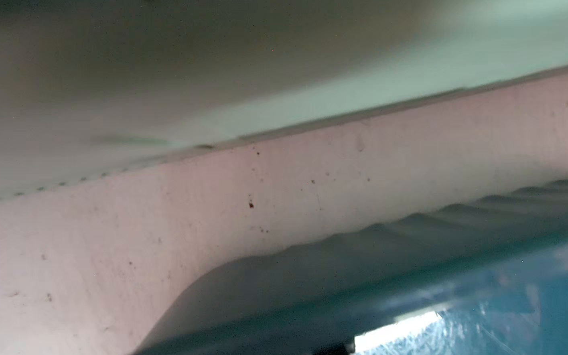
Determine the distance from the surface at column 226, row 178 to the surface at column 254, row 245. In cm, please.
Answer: 3
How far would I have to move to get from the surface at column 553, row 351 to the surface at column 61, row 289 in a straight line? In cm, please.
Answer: 21
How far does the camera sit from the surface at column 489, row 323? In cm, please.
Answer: 11
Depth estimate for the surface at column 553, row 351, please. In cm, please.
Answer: 12
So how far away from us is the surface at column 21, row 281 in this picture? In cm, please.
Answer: 10
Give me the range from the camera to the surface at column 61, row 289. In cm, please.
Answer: 10
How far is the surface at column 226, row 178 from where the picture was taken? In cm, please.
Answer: 10
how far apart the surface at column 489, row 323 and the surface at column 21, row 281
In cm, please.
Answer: 18
